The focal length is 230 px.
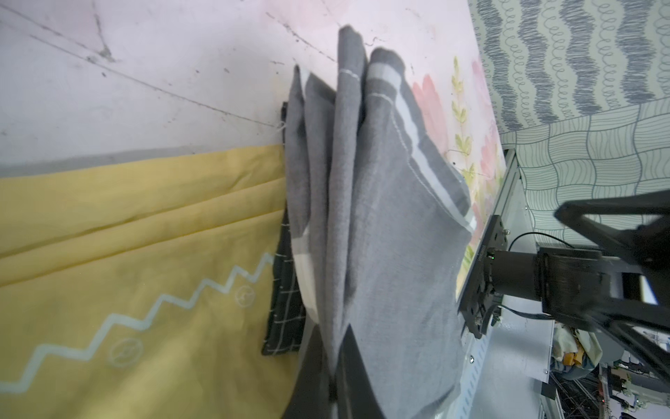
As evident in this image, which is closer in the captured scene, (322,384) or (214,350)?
(322,384)

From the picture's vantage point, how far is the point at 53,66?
9.4cm

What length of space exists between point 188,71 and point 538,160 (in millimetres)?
652

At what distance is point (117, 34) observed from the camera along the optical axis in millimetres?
107

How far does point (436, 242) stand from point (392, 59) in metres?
0.151

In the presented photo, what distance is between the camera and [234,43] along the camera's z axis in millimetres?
140

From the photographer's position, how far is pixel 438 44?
1.016ft

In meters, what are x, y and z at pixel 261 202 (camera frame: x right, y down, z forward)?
(-0.039, -0.001, 0.132)

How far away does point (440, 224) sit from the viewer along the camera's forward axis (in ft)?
0.652

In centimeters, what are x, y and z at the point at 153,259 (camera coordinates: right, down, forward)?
(-7.4, 2.2, 9.8)

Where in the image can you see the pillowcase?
(381, 217)

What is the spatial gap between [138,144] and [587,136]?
0.668 metres

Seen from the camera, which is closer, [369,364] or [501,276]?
[369,364]

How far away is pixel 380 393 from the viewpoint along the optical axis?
159 mm

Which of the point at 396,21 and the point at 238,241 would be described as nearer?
the point at 238,241

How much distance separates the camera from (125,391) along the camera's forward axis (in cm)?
9.3

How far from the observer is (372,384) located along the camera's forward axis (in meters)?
0.156

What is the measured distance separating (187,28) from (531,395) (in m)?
0.814
